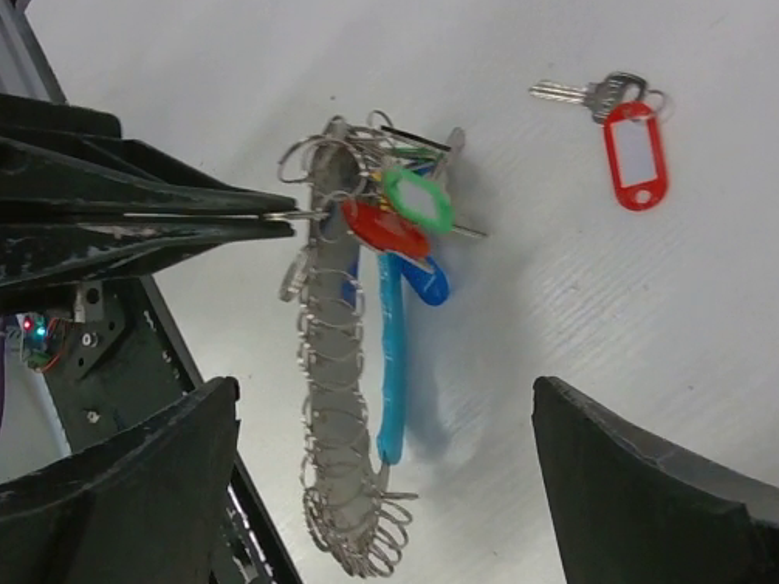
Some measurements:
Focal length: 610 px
<question>Tearing strips off a print of this image starting at its top, which of the thin red key tag located at <632, 135> or the red-tagged key located at <384, 231> is torn away first?</question>
<answer>The thin red key tag.</answer>
<question>A robot computes the horizontal offset from the green tag located at <418, 200> to the thin red key tag located at <632, 135> in image pixels, with x increasing rightward. Is that offset positive or negative?</question>
<answer>Positive.</answer>
<question>With a gradient filter shading the lower part of the frame, which of the red-tagged key located at <384, 231> or the thin red key tag located at <632, 135> receives heavier shading?</question>
<answer>The red-tagged key.</answer>
<question>With zero at the image's left edge, would a horizontal ruler reading at the green tag located at <418, 200> exceed one at the thin red key tag located at <632, 135>?</question>
<answer>No.</answer>
